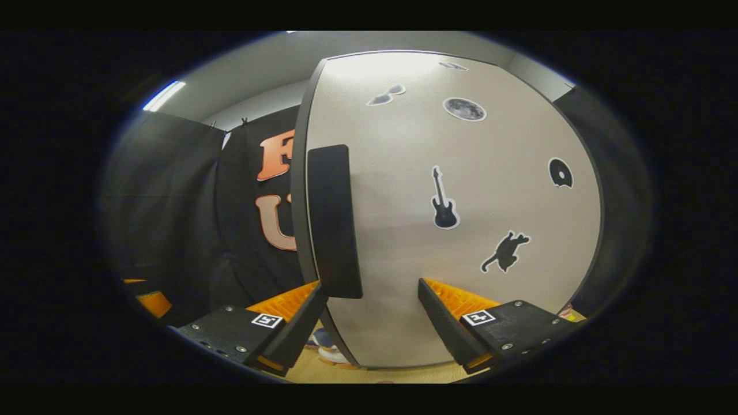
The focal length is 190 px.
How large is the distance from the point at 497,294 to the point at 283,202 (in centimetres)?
80.2

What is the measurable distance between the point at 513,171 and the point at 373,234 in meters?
0.155

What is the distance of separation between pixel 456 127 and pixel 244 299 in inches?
45.52

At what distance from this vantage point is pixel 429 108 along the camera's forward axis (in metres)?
0.153

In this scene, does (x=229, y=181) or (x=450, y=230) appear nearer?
(x=450, y=230)

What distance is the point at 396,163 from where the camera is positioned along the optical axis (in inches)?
5.92

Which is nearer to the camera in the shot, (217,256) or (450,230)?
(450,230)

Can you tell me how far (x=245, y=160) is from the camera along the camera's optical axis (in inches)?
30.53

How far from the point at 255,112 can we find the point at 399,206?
1445 mm

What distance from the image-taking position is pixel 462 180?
0.471 ft

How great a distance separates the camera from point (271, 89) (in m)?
1.022

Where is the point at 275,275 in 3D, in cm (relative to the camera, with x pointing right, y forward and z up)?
(-43.9, 72.9, -33.3)

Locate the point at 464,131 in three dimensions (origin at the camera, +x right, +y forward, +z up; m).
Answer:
(0.093, 0.147, 0.089)

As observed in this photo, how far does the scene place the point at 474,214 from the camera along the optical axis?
0.461 feet

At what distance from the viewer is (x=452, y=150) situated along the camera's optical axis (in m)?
0.147

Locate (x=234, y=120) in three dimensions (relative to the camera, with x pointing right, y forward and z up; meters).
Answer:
(-1.048, 0.960, 0.803)

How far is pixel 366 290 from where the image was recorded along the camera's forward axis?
14.5cm

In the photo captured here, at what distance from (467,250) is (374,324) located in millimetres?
115

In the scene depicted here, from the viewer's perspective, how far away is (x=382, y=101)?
0.159 meters

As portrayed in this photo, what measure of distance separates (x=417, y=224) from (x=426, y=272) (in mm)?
48
